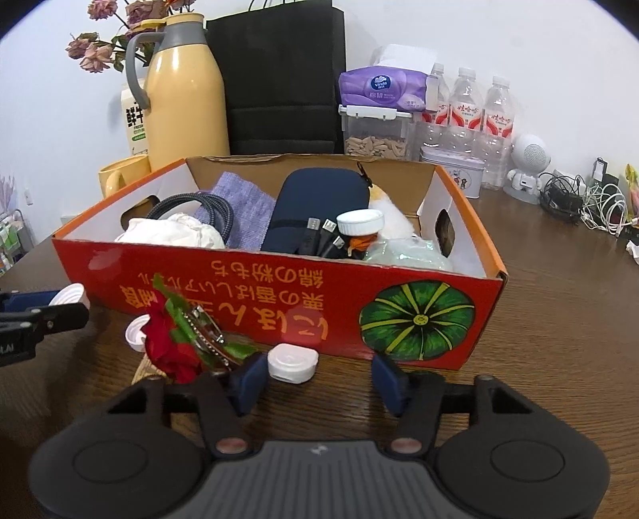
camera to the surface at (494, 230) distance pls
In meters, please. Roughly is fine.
Approximately 0.33 m.

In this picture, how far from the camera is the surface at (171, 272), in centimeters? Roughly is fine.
Close to 16 cm.

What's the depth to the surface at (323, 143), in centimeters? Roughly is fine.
45 cm from the camera.

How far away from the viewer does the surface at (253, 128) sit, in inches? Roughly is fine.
It's roughly 19 in from the lens.

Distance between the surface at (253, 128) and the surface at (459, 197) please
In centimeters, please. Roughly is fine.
Roughly 41 cm in a straight line.

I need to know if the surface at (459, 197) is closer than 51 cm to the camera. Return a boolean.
true

